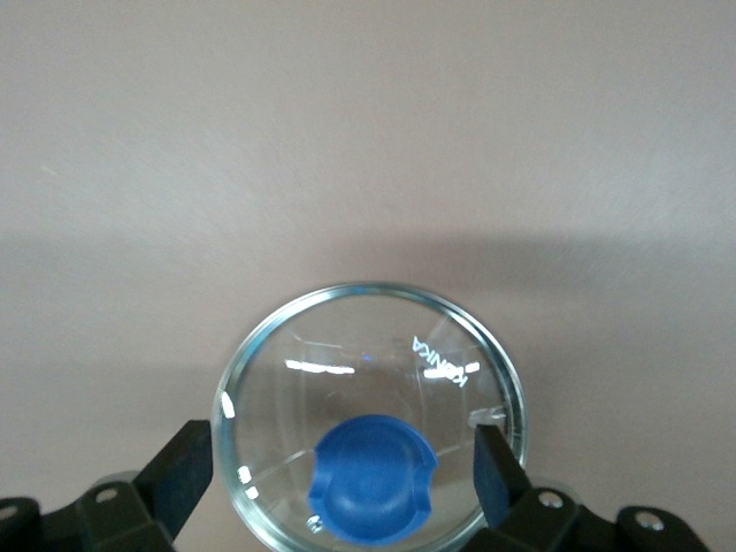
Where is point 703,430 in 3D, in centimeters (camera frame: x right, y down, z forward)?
(19.3, 8.7, 25.7)

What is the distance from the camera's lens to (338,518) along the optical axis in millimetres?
198

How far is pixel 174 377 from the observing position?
0.814ft

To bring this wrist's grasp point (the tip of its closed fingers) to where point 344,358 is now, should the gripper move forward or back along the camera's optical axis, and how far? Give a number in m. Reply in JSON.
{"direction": "forward", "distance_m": 0.084}

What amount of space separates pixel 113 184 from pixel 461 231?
189 mm

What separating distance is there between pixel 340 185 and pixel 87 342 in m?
0.17

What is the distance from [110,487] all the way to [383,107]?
0.20 metres

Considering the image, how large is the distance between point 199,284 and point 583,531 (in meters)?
0.21

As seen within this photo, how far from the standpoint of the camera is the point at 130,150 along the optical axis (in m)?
0.23

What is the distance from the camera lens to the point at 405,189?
0.24 metres

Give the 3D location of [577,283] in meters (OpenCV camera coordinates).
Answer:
(0.115, 0.001, 0.247)

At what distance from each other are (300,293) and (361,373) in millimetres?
56

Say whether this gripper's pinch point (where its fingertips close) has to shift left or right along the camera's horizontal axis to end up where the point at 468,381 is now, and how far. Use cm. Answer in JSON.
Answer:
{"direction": "right", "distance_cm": 6.5}

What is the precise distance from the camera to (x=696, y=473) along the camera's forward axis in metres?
0.26

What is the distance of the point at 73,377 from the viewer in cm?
24.7

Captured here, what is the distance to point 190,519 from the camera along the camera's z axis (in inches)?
10.12

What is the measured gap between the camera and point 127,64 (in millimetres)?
231

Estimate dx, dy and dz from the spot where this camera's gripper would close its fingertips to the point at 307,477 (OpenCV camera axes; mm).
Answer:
(-26, 51, 90)

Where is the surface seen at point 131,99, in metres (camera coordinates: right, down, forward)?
(-0.126, -0.096, 0.233)

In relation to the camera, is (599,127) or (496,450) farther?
(599,127)

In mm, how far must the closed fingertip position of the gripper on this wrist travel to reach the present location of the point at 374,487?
44

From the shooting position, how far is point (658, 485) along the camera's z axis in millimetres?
260

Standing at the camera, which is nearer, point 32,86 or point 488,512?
point 488,512

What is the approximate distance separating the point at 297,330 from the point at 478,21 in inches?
7.51
